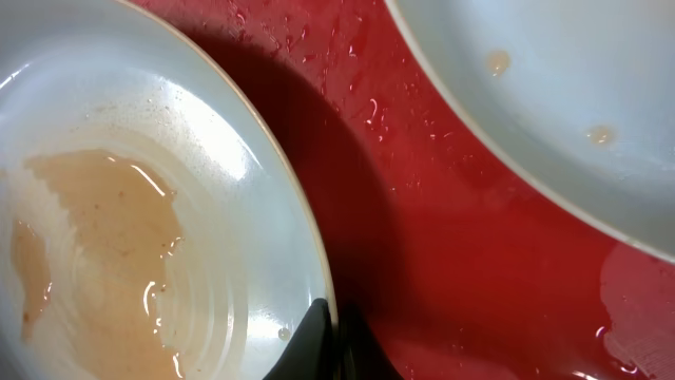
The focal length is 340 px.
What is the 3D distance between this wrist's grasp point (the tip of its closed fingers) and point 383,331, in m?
0.02

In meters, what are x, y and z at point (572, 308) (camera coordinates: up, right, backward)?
(-0.030, 0.059, -0.083)

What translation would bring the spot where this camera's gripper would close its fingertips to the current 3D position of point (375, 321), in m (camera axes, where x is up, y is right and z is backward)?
(-0.004, 0.012, -0.004)

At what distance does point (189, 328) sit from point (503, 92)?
11.6 centimetres

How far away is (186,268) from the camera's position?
10.9cm

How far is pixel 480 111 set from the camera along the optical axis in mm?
80

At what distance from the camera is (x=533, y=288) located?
0.281 ft

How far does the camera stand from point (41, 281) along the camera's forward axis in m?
0.13

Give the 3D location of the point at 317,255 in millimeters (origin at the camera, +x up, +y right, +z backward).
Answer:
(-18, -4, -92)

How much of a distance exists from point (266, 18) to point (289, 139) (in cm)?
3.4

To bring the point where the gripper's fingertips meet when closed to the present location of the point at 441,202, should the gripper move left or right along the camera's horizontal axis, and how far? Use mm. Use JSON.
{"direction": "right", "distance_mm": 28}

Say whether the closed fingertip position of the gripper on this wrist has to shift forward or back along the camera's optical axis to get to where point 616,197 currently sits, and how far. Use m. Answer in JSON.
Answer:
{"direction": "back", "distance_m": 0.019}

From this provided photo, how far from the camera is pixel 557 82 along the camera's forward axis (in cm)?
7.6

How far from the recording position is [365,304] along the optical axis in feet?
0.33

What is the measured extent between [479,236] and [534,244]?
1.3 cm

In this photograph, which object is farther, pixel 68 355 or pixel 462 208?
pixel 68 355

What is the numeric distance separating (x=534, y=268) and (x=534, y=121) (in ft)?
0.12

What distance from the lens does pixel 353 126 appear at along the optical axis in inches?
3.67

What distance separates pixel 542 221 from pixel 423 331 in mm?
43

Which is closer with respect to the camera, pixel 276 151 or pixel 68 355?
pixel 276 151

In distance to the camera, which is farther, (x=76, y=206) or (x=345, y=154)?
(x=76, y=206)

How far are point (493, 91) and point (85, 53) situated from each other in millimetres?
120

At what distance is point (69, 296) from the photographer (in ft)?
0.41

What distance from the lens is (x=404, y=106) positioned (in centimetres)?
8.8

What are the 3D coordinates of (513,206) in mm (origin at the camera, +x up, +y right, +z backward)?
(-4, 44, -84)
